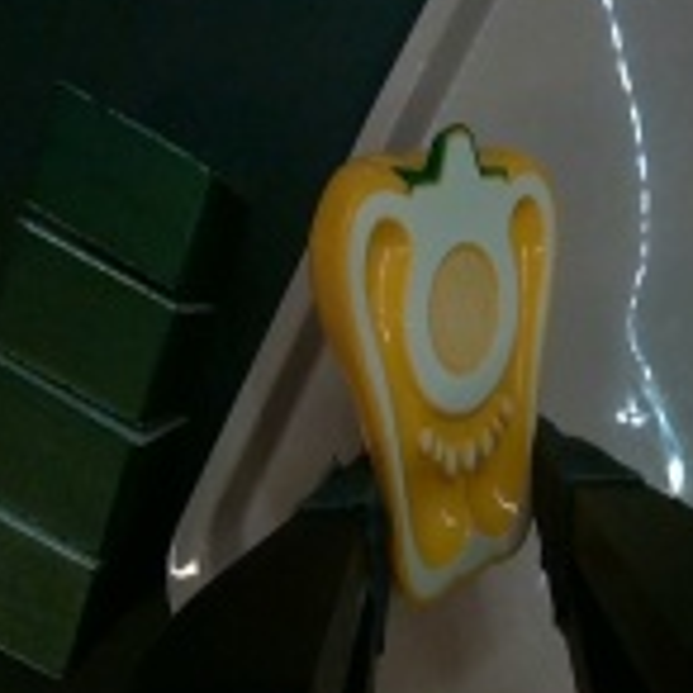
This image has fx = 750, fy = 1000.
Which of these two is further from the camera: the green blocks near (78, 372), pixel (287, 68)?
Pixel (287, 68).
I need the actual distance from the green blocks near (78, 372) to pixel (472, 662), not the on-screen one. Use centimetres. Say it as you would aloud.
Eleven centimetres.
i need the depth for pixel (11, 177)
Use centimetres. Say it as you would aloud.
Eighteen centimetres.
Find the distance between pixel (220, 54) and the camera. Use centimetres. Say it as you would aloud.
Eighteen centimetres.
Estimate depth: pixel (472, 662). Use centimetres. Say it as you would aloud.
Eighteen centimetres.
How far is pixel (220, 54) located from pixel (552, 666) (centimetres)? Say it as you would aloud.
Fourteen centimetres.
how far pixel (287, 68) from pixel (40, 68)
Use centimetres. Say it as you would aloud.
Six centimetres.
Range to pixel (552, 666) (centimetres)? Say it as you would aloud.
Eighteen centimetres.
